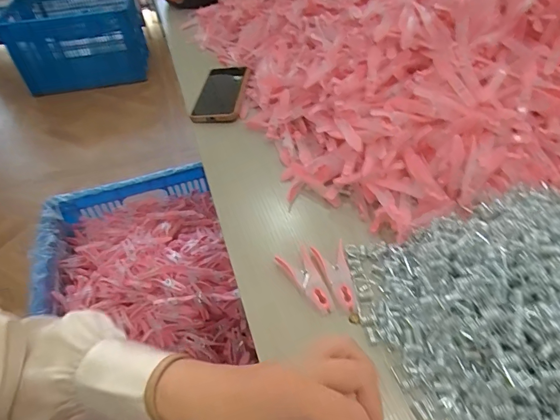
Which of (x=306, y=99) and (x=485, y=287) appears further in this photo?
(x=306, y=99)

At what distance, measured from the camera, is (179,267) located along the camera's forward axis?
813 mm

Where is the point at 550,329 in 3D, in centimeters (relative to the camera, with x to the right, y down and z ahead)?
(19.8, 8.7, 28.8)

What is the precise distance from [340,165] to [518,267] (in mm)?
214

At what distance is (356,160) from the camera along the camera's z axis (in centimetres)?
46.5

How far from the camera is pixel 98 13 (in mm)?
2195

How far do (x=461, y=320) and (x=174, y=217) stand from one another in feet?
2.589

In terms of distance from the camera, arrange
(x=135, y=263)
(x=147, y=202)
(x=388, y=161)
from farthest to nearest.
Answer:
(x=147, y=202) → (x=135, y=263) → (x=388, y=161)

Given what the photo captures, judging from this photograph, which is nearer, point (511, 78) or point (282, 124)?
point (511, 78)

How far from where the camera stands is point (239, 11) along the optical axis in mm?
750

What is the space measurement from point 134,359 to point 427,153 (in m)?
0.372

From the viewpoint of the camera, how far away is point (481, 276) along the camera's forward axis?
33.0 cm

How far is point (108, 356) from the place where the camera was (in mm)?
313

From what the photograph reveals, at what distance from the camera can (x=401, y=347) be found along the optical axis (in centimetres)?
33.7

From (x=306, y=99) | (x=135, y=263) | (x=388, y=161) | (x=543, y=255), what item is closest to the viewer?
(x=543, y=255)

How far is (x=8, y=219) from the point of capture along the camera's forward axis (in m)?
1.520

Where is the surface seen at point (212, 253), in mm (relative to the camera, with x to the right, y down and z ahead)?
(-149, 97, 874)

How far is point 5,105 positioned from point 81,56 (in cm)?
60.9

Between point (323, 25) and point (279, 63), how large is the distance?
8.7 cm

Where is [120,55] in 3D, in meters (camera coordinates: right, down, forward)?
(-0.922, -0.894, 2.270)

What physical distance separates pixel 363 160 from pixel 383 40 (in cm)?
16.8

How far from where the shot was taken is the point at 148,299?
76.7 cm

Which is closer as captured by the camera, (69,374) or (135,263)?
(69,374)
